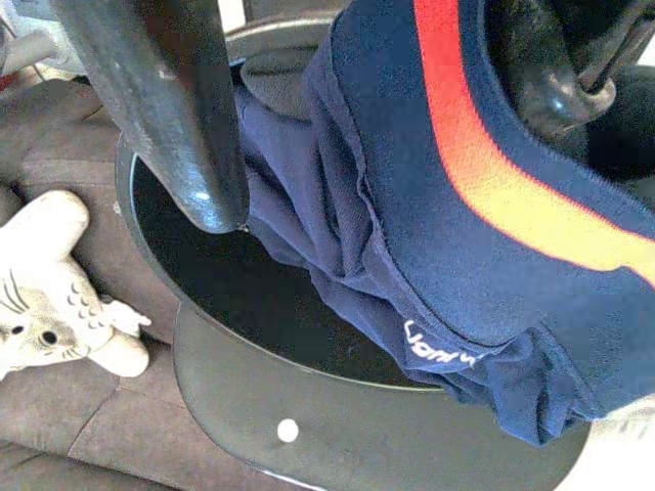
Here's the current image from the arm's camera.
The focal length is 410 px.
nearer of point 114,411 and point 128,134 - Point 128,134
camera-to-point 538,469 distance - 13.7 in
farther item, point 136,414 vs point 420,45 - Point 136,414
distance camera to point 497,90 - 2.7 in
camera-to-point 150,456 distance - 35.0 in
